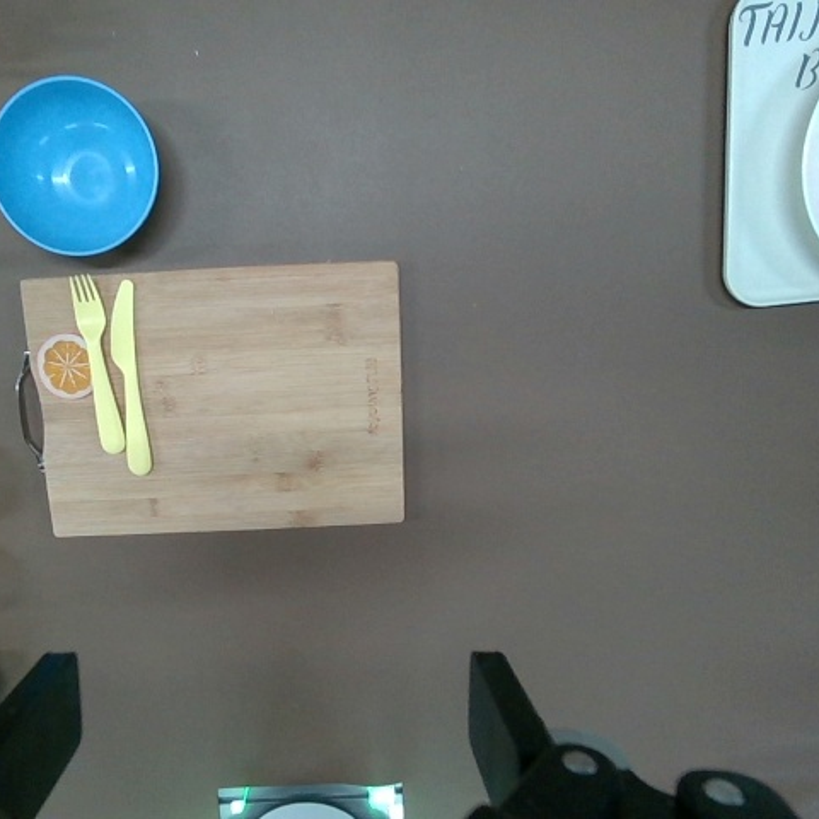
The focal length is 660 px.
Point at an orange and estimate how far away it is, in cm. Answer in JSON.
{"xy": [63, 357], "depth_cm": 58.1}
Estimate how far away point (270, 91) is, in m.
0.551
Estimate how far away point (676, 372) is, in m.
0.600
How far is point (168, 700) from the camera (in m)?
0.663
